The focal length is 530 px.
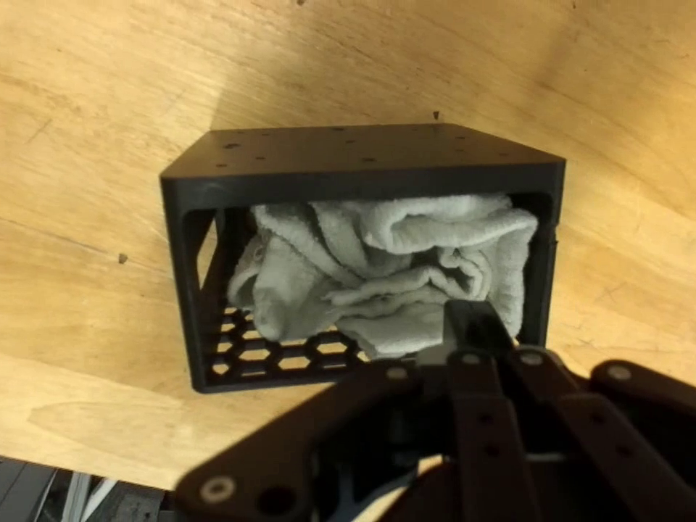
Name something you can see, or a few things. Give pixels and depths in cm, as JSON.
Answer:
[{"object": "cloth", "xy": [383, 271], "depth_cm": 20.5}, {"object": "table", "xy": [52, 325], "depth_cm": 31.5}, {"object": "box", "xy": [358, 185], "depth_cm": 16.9}]

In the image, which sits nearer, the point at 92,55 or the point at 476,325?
the point at 476,325

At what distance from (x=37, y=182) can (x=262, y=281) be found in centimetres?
15.6

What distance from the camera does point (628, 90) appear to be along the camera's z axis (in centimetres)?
30.8

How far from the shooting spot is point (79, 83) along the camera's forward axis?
0.900 ft

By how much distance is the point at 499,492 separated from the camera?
0.246ft

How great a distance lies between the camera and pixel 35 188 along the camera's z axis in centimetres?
28.9

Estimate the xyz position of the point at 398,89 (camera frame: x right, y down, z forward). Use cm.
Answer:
(2.8, -9.5, 29.3)

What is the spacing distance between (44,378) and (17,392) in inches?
0.74

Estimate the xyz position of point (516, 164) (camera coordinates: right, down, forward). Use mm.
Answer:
(56, -32, 173)

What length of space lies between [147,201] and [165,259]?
0.113 feet

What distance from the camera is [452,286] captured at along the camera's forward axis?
19.7 centimetres

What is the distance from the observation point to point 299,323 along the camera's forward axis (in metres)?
0.210

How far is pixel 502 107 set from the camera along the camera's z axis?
30.3cm

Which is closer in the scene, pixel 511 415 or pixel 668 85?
pixel 511 415

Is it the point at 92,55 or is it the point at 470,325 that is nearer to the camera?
the point at 470,325

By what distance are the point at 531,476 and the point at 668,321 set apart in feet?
1.132

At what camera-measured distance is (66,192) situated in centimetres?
29.1
